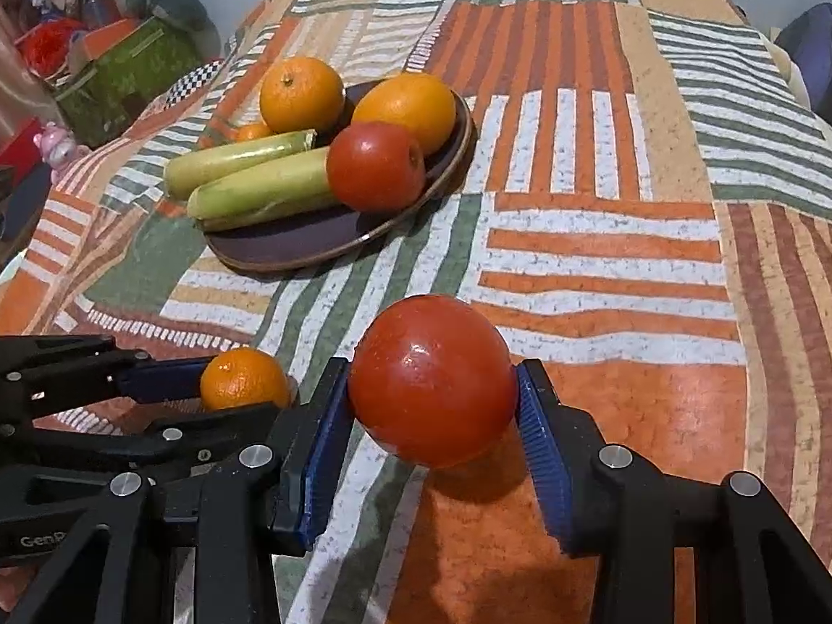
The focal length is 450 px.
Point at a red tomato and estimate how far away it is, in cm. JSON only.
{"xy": [434, 376], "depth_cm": 10.3}
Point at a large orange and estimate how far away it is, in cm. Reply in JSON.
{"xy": [417, 102], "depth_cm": 24.2}
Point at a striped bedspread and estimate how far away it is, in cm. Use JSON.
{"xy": [654, 223], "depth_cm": 19.9}
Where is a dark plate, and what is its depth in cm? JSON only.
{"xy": [308, 239], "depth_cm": 25.5}
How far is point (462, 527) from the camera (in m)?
0.131
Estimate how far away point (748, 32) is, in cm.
32.7
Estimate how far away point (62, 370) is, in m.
0.130
